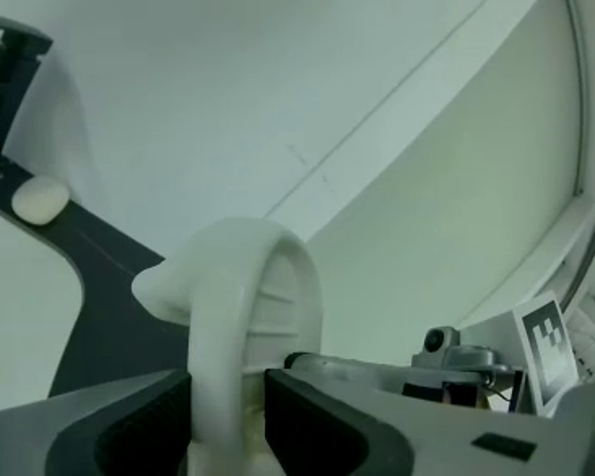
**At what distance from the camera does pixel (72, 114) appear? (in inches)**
about 8.0 inches

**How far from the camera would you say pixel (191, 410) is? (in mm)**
about 75 millimeters

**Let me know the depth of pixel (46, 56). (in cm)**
about 15.4 centimeters

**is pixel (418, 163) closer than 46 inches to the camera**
yep

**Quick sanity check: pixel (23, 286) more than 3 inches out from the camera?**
yep

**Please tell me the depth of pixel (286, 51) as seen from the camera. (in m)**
about 0.276 meters

